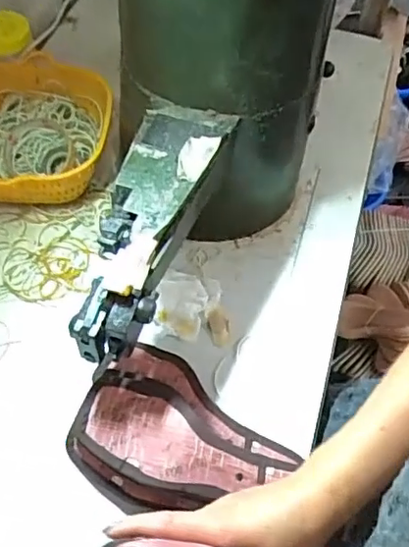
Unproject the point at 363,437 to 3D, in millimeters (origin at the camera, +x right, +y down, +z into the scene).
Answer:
(108, 111, 388)

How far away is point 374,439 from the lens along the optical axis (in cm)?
38.4

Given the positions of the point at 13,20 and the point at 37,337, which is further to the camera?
the point at 13,20

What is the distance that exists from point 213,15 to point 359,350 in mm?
824

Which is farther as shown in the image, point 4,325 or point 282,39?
point 4,325

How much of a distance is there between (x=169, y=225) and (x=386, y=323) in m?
0.73

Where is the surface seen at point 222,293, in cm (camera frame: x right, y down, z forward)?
(2.0, 2.3, 66.2)

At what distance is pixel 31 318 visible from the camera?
0.63m

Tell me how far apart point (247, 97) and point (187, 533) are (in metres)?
0.39

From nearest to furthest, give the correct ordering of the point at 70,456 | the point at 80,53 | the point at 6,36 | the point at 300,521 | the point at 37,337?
1. the point at 300,521
2. the point at 70,456
3. the point at 37,337
4. the point at 6,36
5. the point at 80,53

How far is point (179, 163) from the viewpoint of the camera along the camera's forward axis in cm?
52.7

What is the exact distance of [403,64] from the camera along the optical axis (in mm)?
1827

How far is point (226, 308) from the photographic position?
650 millimetres

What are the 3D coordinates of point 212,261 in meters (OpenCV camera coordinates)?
(0.009, -0.014, 0.691)

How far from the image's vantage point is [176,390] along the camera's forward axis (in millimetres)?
551

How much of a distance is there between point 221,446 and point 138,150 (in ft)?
0.91

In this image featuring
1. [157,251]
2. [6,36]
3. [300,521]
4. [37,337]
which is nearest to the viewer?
[300,521]

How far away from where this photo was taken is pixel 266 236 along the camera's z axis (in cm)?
72.3

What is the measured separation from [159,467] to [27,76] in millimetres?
548

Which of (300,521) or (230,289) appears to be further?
(230,289)

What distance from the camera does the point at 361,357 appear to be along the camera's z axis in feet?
3.83

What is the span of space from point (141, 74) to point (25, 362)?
316mm

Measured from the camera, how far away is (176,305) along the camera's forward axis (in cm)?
63.4
